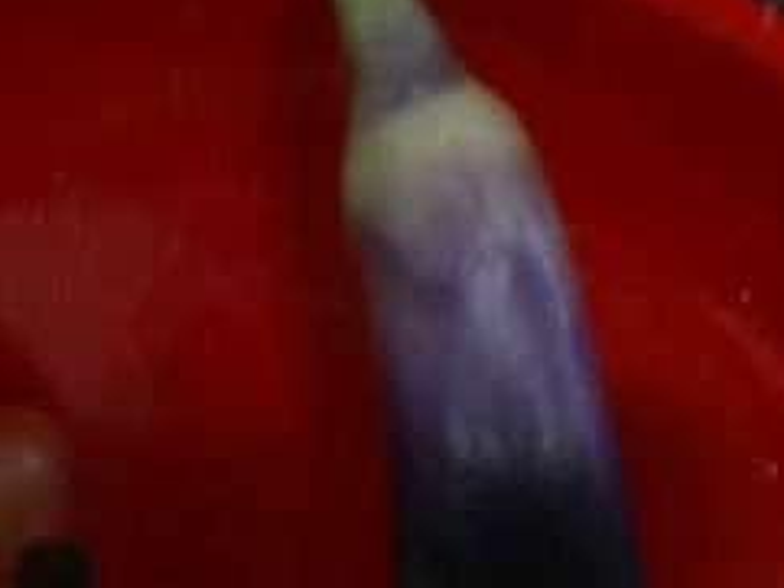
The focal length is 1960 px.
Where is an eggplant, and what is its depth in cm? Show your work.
Location: (505, 521)
Opposite edges: (389, 433), (610, 415)
Apparent span = sqrt((610 - 389)^2 + (433 - 415)^2) = 222 px
True span: about 2.5 cm
Depth = focal length * true span / apparent span = 1960 * 2.5 / 222 = 22.1 cm
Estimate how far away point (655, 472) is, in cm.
25.6
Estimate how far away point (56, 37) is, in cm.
24.3
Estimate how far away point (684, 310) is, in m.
0.251
